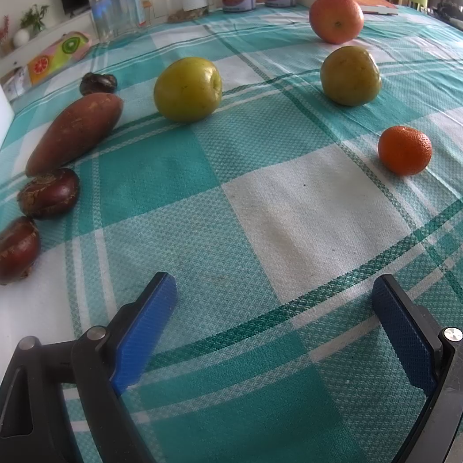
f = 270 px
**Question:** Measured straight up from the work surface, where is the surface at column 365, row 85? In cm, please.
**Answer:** 2.2

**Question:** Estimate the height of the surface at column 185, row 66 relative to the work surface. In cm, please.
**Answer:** 4.1

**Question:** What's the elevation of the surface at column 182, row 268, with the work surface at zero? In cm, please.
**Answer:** 0.0

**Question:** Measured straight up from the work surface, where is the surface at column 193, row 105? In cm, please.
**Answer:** 2.0

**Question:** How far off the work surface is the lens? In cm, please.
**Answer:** 11.3

